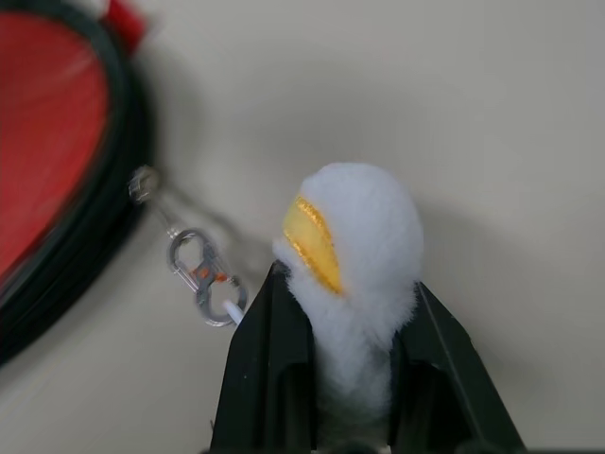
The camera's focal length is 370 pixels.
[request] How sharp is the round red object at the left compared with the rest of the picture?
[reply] It's blurry and out of focus.
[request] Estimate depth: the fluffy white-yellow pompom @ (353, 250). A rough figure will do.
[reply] ~7 cm.
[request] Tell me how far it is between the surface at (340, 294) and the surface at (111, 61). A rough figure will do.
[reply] ~14 cm.
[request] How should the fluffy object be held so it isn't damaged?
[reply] Gently, without squeezing too hard.
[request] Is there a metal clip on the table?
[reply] Yes, a small silver metal clip is lying on the table.
